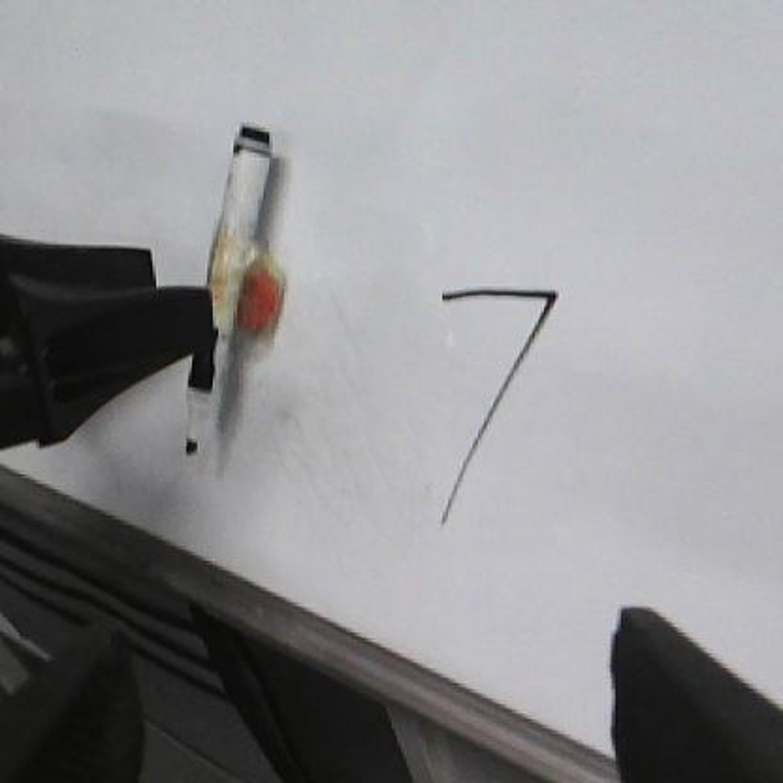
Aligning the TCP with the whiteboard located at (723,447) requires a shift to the right.
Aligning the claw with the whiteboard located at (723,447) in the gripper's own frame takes 12 centimetres right and 4 centimetres down.
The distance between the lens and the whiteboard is 30 centimetres.
